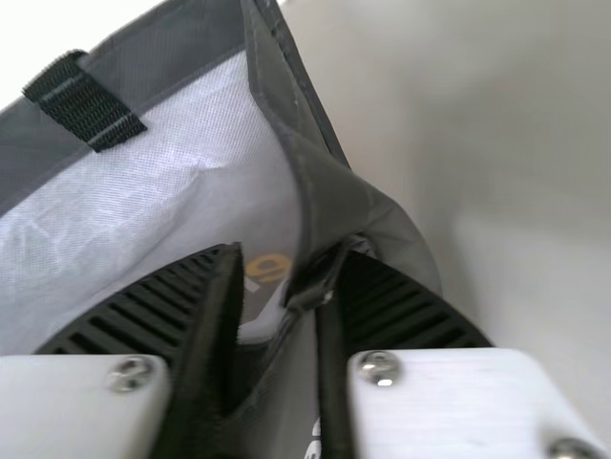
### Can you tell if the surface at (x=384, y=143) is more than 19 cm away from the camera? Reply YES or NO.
YES

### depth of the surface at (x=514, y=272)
26.1 cm

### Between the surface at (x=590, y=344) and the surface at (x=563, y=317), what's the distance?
2.2 cm

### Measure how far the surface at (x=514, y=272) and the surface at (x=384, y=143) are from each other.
13.9 cm

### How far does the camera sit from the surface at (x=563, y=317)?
25.0 cm

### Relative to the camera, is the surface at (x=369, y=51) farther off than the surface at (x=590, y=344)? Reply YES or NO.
YES

